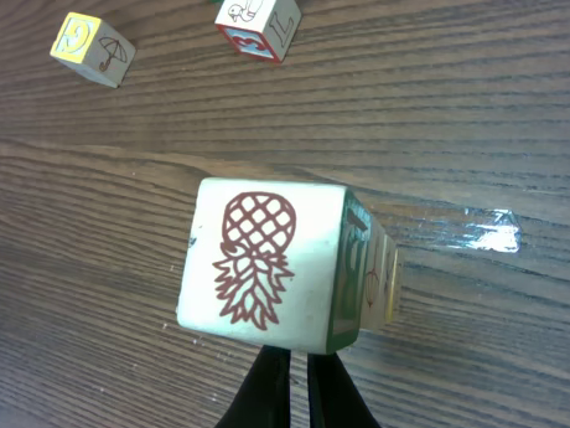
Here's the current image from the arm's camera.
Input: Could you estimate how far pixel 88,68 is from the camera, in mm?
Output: 247 millimetres
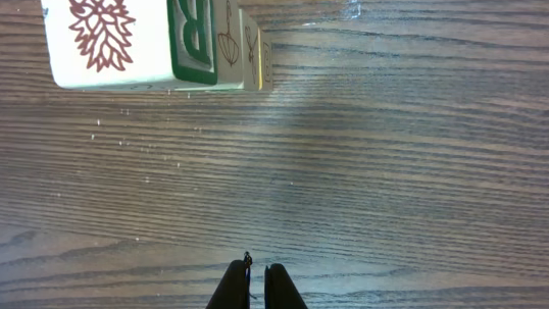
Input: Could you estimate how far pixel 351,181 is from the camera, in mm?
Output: 188 millimetres
